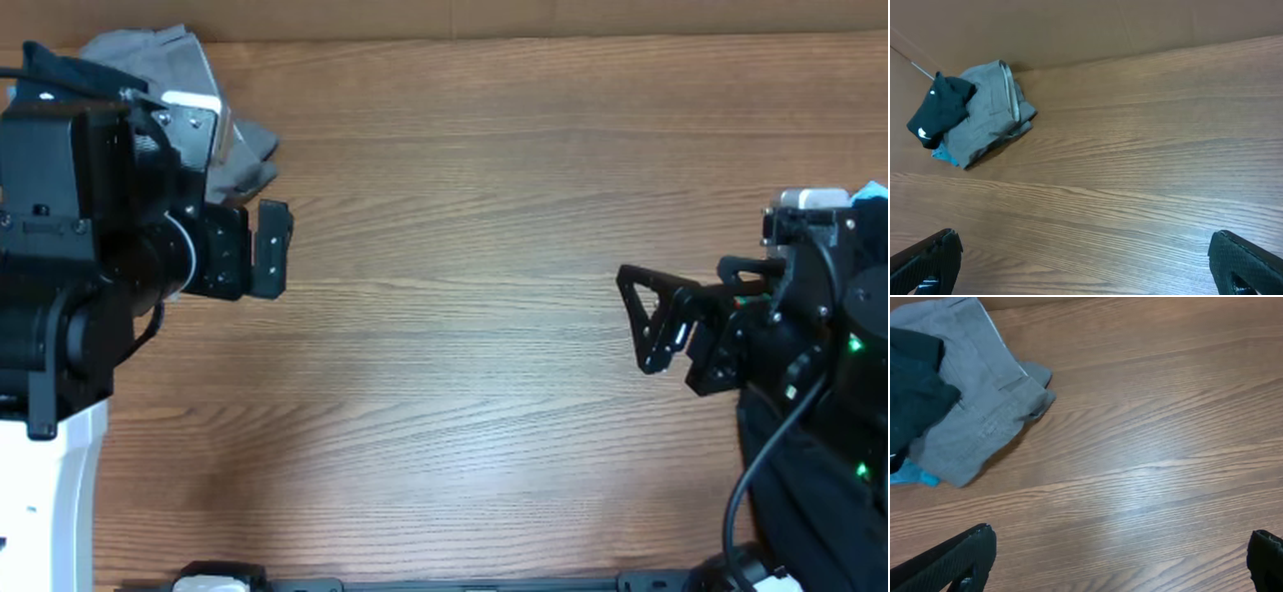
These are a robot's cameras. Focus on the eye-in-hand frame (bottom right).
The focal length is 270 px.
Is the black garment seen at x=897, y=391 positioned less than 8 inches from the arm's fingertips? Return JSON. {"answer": false}
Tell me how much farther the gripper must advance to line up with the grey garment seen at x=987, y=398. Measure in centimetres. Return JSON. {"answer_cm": 31.3}
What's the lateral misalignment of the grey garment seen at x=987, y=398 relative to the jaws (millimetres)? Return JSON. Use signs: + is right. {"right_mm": -202}
